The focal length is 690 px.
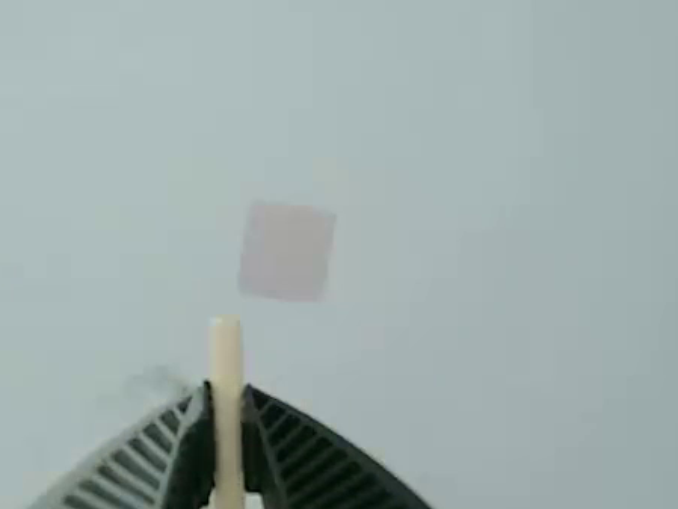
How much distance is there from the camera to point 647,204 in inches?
17.94

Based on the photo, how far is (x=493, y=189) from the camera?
41.3cm

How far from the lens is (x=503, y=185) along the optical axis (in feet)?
1.364

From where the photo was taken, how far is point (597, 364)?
0.469 meters

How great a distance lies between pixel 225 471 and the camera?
5.12 inches

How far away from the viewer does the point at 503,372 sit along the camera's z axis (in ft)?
1.465

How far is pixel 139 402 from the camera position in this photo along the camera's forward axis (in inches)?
14.40
